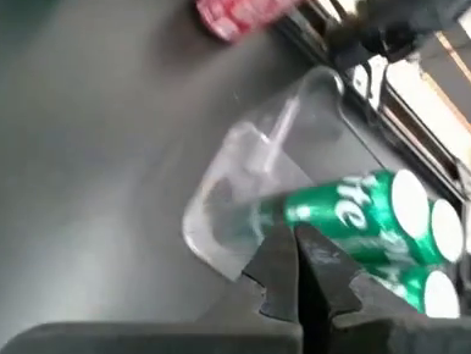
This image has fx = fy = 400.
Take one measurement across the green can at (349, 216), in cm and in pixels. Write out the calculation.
True span ≈ 15.6 cm
Edges: (251, 216), (428, 216)
Span in pixels = 428 - 251 = 177 px
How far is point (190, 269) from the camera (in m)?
0.323
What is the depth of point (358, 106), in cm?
52.5
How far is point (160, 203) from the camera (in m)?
0.318
